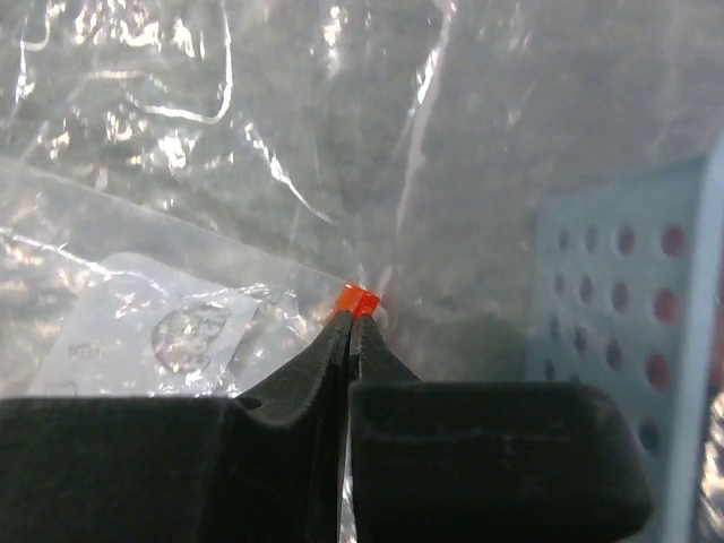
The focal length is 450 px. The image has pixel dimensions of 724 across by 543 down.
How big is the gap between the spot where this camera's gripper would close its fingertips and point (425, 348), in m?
0.031

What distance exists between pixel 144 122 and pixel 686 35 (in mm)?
201

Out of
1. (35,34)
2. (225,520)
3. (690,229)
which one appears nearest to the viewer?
(225,520)

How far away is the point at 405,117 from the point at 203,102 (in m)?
0.069

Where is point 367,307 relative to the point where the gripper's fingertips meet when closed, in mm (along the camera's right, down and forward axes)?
(2, -3, 7)

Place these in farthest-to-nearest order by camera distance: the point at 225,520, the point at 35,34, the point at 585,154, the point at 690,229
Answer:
the point at 585,154, the point at 35,34, the point at 690,229, the point at 225,520

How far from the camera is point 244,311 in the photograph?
0.508ft

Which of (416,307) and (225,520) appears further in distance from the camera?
(416,307)

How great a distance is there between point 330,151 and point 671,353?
0.115 m

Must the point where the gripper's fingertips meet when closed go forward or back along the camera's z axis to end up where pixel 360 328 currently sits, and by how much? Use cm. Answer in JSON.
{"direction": "back", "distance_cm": 2.3}

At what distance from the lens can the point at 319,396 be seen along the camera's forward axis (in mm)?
79

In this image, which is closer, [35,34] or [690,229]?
[690,229]

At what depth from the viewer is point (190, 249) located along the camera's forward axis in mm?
151

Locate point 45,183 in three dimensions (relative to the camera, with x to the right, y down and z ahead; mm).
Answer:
(-106, -28, 143)

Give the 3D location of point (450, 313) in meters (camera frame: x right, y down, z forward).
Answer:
(0.030, 0.017, 0.165)

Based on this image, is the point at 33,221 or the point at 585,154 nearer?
the point at 33,221

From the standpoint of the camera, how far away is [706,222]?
8.3 cm

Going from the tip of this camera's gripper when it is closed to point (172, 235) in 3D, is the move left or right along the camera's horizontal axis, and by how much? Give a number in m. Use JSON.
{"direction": "left", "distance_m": 0.064}

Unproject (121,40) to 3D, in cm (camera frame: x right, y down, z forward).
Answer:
(-8.1, -7.4, 14.3)

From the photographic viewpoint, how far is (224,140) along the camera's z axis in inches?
5.89

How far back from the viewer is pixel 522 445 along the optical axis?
32 millimetres

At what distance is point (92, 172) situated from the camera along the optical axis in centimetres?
14.5

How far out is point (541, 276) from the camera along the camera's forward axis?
16.3 centimetres

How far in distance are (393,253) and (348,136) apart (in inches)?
1.73

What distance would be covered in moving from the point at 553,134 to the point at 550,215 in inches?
1.24

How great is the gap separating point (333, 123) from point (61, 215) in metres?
0.095

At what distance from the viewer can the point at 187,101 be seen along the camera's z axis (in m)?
0.147
